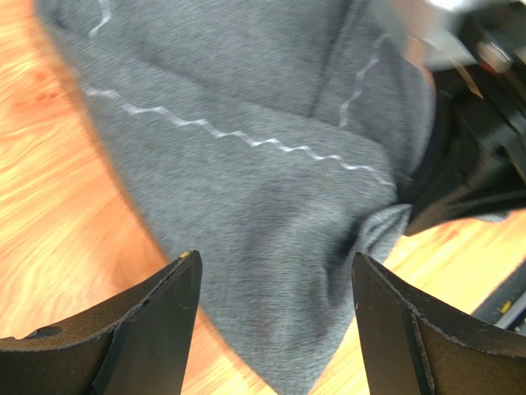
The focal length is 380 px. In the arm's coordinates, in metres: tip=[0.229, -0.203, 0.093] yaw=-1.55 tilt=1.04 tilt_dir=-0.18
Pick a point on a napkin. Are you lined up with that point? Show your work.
Napkin: pixel (285, 264)
Spot straight below the gripper: (235, 264)
Gap right in the image ≈ 0.027 m
Gap up in the image ≈ -0.001 m
Image right, in the arm's axes = (cos(yaw), sin(yaw)) = (cos(-1.55), sin(-1.55)) = (0.021, -1.000)
Image up, in the arm's axes = (-sin(yaw), cos(yaw)) = (1.000, 0.021)
Move = gap right × image right + gap up × image up = 0.027 × (0.021, -1.000) + (-0.001) × (1.000, 0.021) = (0.000, -0.027) m
Goal = tip + move = (0.229, -0.203) + (0.000, -0.027) = (0.229, -0.230) m
Distance to move = √(0.000² + (-0.027)²) = 0.027 m
Lined up (within 0.02 m)? 0.027 ≥ 0.02, so no
